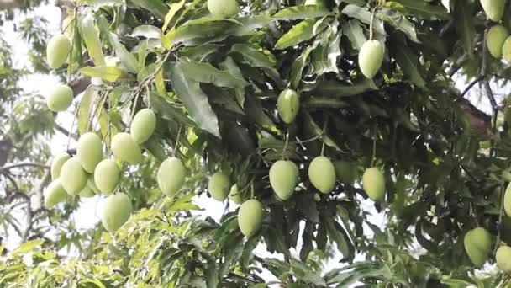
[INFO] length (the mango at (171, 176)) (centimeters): 10
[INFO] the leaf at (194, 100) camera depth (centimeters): 278
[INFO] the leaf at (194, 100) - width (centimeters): 5
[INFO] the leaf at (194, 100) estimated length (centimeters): 20
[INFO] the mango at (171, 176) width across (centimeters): 7
